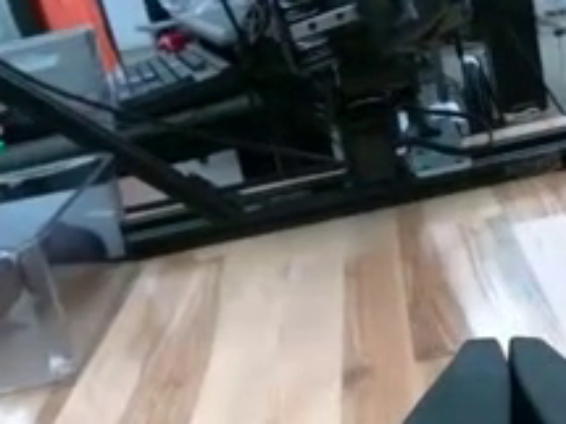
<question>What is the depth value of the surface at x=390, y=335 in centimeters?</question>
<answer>49.9 centimetres, roughly.</answer>
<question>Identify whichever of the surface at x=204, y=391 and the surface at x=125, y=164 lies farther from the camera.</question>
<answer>It would be the surface at x=125, y=164.</answer>
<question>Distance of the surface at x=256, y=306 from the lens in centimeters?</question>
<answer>It's 59.1 centimetres away.</answer>
